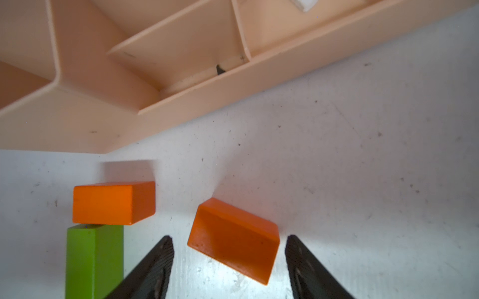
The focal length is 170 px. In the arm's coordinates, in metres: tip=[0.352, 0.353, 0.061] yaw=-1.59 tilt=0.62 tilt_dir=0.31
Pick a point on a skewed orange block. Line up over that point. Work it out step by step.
Skewed orange block: pixel (235, 237)
Going straight down, the gripper lands at: (239, 231)
Error right in the image ≈ -0.003 m
Error up in the image ≈ -0.004 m
Image right, in the arm's axes = (cos(yaw), sin(yaw)) = (cos(-1.59), sin(-1.59)) = (-0.019, -1.000)
Image up, in the arm's axes = (-sin(yaw), cos(yaw)) = (1.000, -0.019)
Move = error right × image right + error up × image up = -0.003 × (-0.019, -1.000) + (-0.004) × (1.000, -0.019) = (-0.004, 0.003) m
Goal = tip + move = (0.352, 0.353) + (-0.004, 0.003) = (0.348, 0.356) m
Length of the move = √((-0.004)² + 0.003²) = 0.005 m
Lined up to begin with (within 0.02 m)? 0.005 < 0.02, so yes
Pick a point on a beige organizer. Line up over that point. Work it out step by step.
Beige organizer: pixel (108, 74)
Going straight down, the gripper lands at: (239, 231)
Error right in the image ≈ -0.072 m
Error up in the image ≈ 0.092 m
Image right, in the arm's axes = (cos(yaw), sin(yaw)) = (cos(-1.59), sin(-1.59)) = (-0.019, -1.000)
Image up, in the arm's axes = (-sin(yaw), cos(yaw)) = (1.000, -0.019)
Move = error right × image right + error up × image up = -0.072 × (-0.019, -1.000) + 0.092 × (1.000, -0.019) = (0.093, 0.070) m
Goal = tip + move = (0.352, 0.353) + (0.093, 0.070) = (0.445, 0.423) m
Length of the move = √(0.093² + 0.070²) = 0.116 m
Lined up to begin with (within 0.02 m)? 0.116 ≥ 0.02, so no
